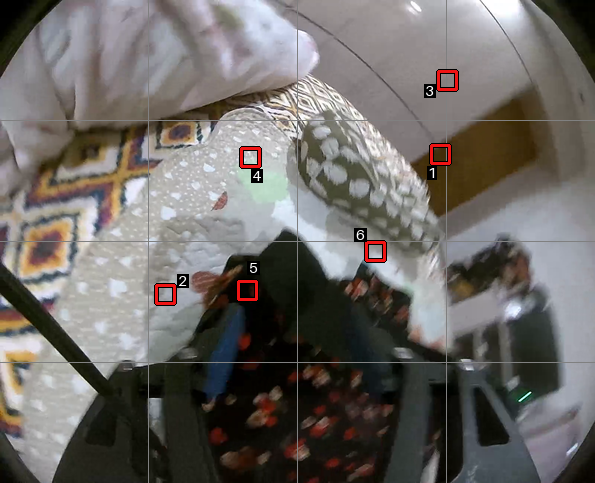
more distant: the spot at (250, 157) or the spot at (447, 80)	spot at (447, 80)
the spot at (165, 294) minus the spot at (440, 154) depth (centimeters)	-203
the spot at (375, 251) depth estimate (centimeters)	47
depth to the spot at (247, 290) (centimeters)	18
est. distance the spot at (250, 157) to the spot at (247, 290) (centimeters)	25
